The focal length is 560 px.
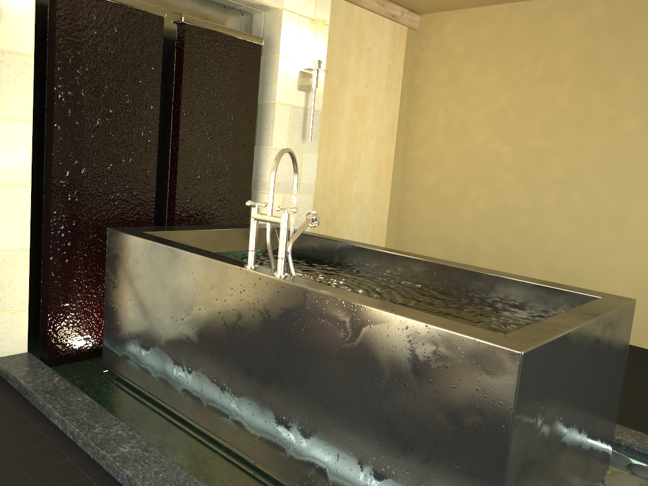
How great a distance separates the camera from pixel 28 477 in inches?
76.4

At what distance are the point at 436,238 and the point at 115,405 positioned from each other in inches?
141

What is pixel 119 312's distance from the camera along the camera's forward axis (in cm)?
274

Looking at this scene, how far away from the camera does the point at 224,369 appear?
86.0 inches

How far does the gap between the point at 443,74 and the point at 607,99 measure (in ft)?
4.93

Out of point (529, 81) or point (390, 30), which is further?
point (390, 30)

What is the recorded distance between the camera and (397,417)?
1.64 metres

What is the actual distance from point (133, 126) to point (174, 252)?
106 cm

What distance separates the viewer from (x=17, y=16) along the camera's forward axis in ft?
8.48

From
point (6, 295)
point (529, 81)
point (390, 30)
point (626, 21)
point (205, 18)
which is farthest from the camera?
point (390, 30)

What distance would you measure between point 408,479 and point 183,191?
2.31 metres

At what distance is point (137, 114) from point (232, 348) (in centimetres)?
161

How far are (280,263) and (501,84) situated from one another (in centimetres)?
364

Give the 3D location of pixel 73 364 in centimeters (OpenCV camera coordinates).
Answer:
(-130, 68, 291)

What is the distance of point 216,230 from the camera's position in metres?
3.07

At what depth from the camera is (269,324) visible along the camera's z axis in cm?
200

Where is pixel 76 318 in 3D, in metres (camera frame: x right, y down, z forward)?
(-1.33, 0.45, 3.03)

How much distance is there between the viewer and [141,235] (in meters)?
2.63

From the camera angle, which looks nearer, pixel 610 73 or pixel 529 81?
pixel 610 73

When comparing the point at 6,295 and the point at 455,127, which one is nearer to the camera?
the point at 6,295

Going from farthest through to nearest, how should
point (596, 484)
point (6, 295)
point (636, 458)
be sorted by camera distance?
point (6, 295)
point (636, 458)
point (596, 484)

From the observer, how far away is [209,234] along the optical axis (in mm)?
3027

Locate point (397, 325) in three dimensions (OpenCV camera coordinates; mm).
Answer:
(214, 264, 1627)
